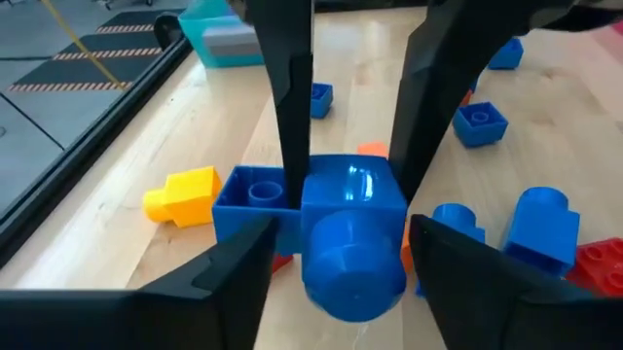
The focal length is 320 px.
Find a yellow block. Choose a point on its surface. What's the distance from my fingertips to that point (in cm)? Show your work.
Where the fingertips would meet: pixel (343, 233), depth ≈ 11.0 cm
Yellow block: pixel (180, 202), depth ≈ 22.7 cm
Forward = object depth − fingertip depth = 22.7 − 11.0 = 11.7 cm
Right of the fingertips ≈ -10.7 cm
Down from the fingertips ≈ -0.1 cm
Straight-line distance = √(forward² + right² + down²) = √(11.7² + (-10.7)² + (-0.1)²) = 15.9 cm
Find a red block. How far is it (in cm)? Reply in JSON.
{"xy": [596, 273], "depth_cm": 16.9}
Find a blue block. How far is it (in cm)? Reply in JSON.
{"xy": [539, 242], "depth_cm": 17.3}
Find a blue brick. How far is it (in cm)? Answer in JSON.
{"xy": [321, 88], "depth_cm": 32.6}
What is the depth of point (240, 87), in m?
0.389
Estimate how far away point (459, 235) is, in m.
0.086
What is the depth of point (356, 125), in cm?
31.2
